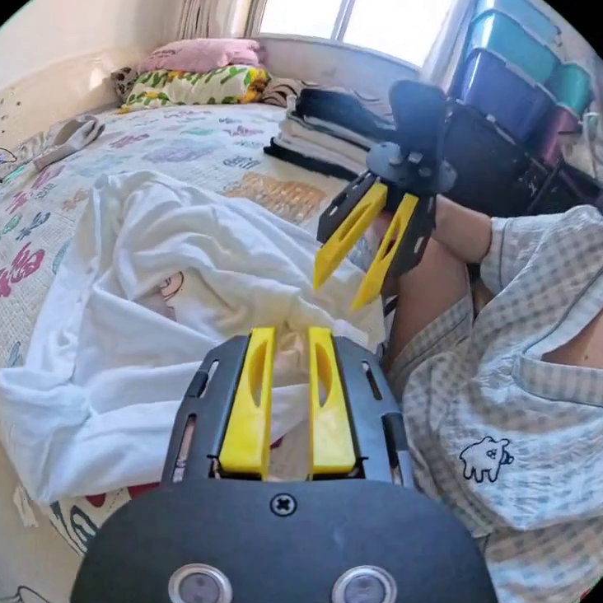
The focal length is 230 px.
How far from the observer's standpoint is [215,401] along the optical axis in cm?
7.3

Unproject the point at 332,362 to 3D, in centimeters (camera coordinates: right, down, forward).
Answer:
(1.3, 2.6, 9.5)

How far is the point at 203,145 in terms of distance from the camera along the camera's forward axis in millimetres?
517

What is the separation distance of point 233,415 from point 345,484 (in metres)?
0.043

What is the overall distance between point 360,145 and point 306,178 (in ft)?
0.525

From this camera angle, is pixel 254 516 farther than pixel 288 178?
No

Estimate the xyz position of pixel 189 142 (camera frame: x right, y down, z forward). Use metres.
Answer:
(-0.310, -0.463, 0.525)

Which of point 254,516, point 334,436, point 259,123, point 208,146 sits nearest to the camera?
point 254,516

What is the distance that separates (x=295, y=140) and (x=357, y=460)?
62.3 centimetres

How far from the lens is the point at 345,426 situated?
68mm

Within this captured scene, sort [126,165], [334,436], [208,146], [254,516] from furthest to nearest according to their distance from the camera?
[208,146], [126,165], [334,436], [254,516]

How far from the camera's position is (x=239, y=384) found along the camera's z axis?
83mm

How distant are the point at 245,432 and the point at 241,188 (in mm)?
424

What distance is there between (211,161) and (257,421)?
0.557 metres

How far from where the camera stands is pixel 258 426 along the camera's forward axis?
0.067 m

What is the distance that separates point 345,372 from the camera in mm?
88

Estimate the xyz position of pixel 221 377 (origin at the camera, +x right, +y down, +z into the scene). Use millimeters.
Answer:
(-31, 30, 83)

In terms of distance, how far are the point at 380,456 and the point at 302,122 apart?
0.635 metres

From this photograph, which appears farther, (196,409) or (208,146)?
(208,146)

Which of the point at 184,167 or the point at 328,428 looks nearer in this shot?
the point at 328,428

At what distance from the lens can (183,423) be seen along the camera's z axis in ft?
0.214

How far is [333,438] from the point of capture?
0.210 feet

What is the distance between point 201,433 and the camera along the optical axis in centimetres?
6.2
